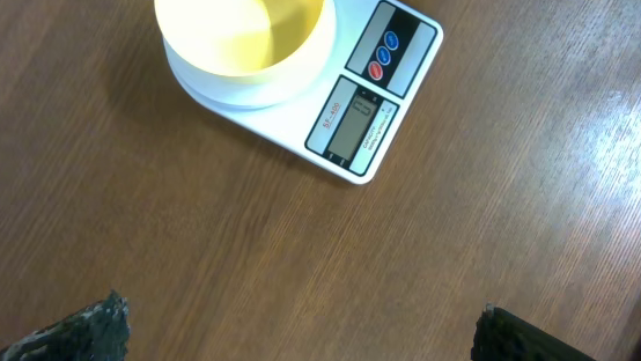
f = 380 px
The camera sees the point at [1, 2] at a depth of 35.8 centimeters.
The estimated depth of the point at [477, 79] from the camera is 33.0 centimeters.
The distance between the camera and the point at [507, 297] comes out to 30.8 centimeters.
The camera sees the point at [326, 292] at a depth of 31.3 centimeters.
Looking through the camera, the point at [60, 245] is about 32.7 centimeters away.
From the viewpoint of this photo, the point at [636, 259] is 30.8 centimeters away.
